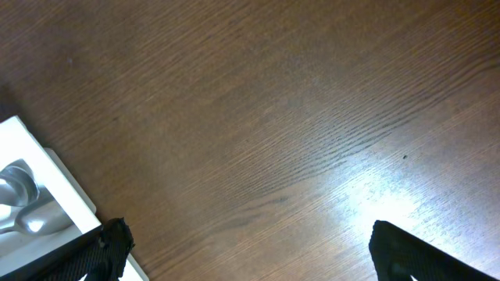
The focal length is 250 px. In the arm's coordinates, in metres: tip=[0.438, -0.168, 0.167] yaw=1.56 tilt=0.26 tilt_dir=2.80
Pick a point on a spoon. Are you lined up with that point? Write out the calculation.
Spoon: pixel (42, 218)
Where the gripper would land: (234, 143)
Error right in the picture ≈ -0.190 m
Error up in the picture ≈ -0.070 m
Picture right, in the arm's axes = (cos(yaw), sin(yaw)) = (cos(1.56), sin(1.56)) = (0.011, 1.000)
Picture up, in the arm's axes = (-sin(yaw), cos(yaw)) = (-1.000, 0.011)
Move = error right × picture right + error up × picture up = -0.190 × (0.011, 1.000) + (-0.070) × (-1.000, 0.011) = (0.068, -0.191) m
Goal = tip + move = (0.438, -0.168) + (0.068, -0.191) = (0.506, -0.359) m
Length of the move = √(0.068² + (-0.191)²) = 0.203 m
Lined up (within 0.02 m)? 0.203 ≥ 0.02, so no
